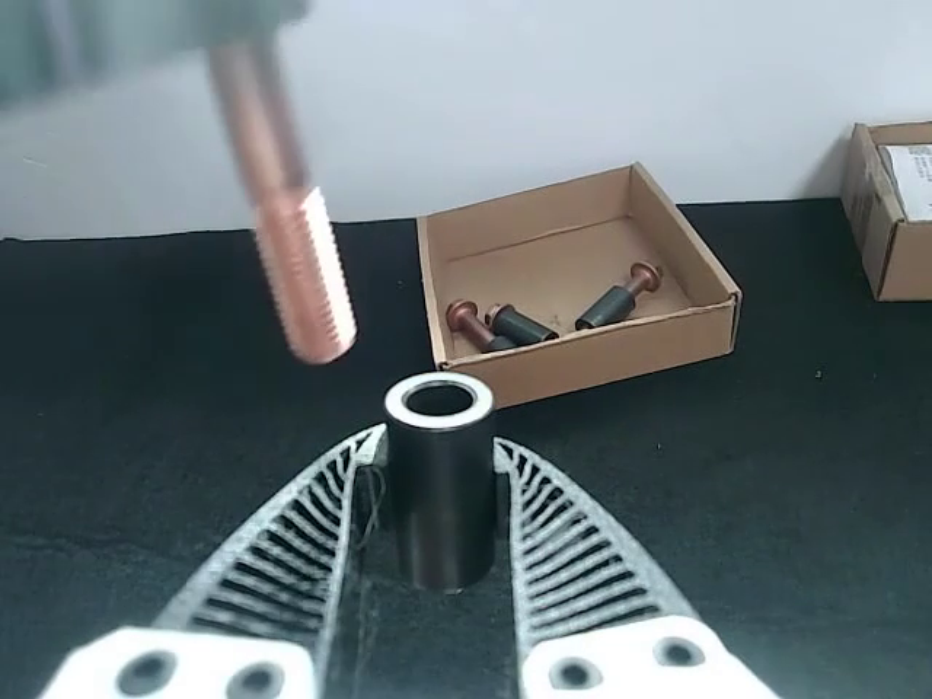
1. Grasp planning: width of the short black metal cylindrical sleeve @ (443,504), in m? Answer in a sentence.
The estimated width of the short black metal cylindrical sleeve @ (443,504) is 0.02 m.
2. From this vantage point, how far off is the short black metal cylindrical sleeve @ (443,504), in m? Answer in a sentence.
The estimated depth of the short black metal cylindrical sleeve @ (443,504) from the camera is 0.11 m.
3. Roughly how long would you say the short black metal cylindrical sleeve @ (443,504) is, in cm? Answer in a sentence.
The true length of the short black metal cylindrical sleeve @ (443,504), not its pixel size, is 4 cm.
